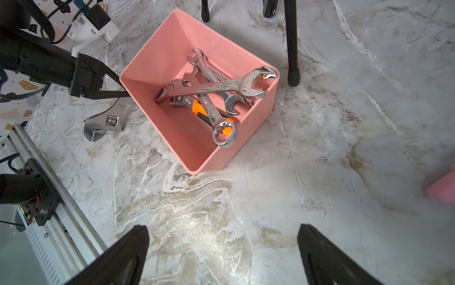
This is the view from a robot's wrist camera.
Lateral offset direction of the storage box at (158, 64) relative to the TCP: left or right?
left
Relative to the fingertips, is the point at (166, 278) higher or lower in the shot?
lower
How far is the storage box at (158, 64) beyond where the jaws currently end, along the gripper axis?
approx. 26.9 centimeters
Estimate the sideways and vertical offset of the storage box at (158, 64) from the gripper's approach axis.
left: 12.8 centimeters, up: 7.4 centimeters
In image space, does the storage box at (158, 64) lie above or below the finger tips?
above
